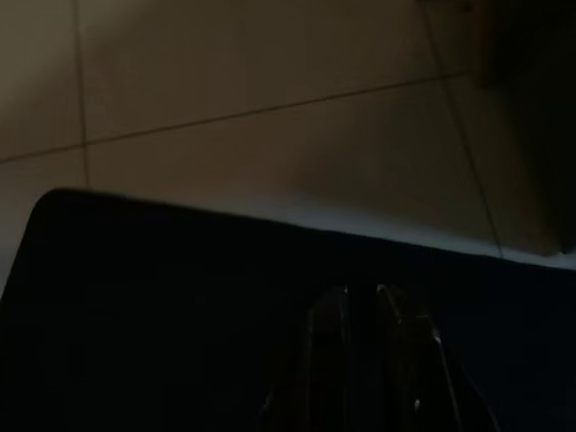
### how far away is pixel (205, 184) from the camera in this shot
about 83.3 cm

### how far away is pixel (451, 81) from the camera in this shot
about 86.8 cm

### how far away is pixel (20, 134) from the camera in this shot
about 88.2 cm

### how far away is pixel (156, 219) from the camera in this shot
about 81.2 cm

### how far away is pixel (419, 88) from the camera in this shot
about 86.7 cm

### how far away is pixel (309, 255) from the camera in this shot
about 78.0 cm

